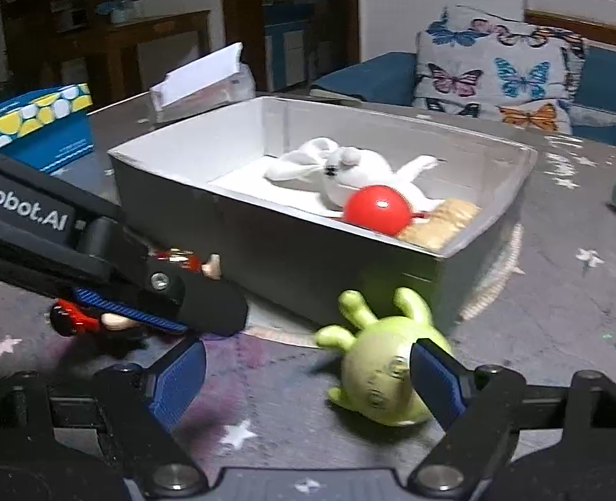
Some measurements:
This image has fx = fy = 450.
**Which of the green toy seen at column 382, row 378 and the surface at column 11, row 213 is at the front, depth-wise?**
the surface at column 11, row 213

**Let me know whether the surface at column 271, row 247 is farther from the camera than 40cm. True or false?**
false

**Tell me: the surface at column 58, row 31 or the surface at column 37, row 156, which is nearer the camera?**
the surface at column 37, row 156

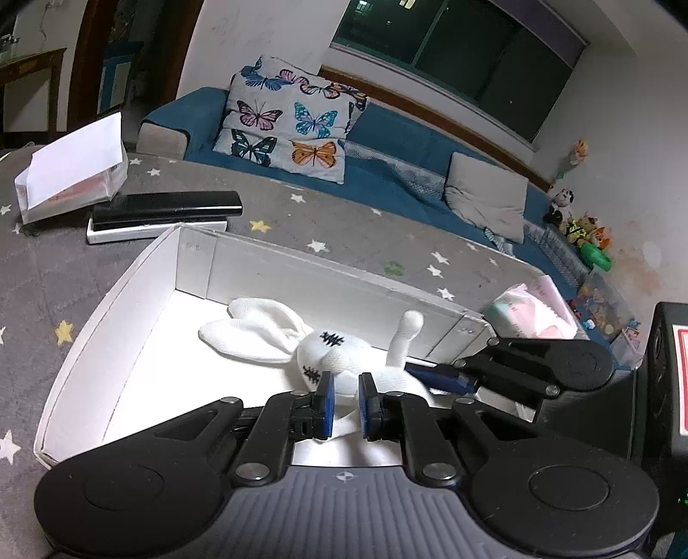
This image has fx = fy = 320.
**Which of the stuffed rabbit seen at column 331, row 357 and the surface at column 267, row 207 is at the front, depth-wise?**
the stuffed rabbit seen at column 331, row 357

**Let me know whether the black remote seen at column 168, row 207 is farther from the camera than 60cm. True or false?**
false

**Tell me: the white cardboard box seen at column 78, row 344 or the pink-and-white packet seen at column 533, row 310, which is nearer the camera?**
the white cardboard box

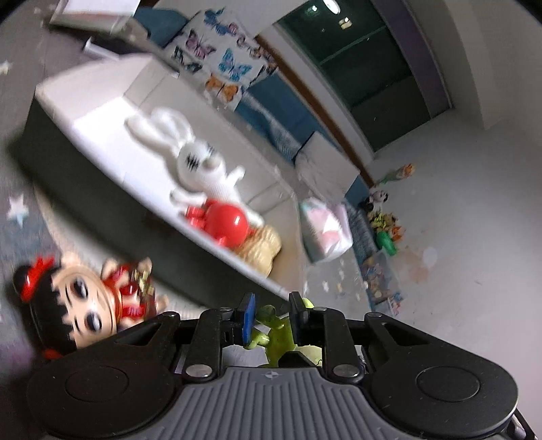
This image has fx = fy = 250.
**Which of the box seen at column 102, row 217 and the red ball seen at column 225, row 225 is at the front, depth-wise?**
the box

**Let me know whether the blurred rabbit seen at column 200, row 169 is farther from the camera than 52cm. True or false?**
false

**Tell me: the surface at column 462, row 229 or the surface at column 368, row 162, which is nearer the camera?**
the surface at column 462, row 229

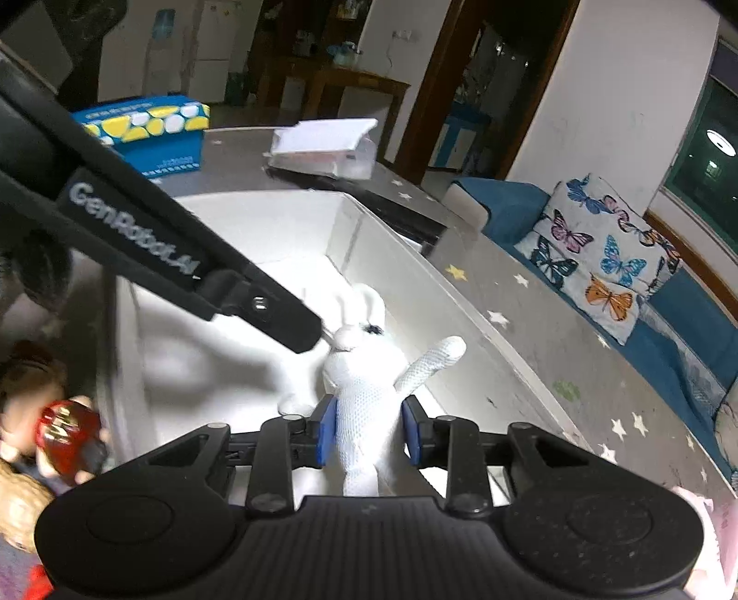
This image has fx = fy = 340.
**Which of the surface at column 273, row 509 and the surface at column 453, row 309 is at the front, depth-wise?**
the surface at column 273, row 509

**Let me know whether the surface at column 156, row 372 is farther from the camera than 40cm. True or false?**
false

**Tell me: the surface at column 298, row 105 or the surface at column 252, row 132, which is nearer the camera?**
the surface at column 252, row 132

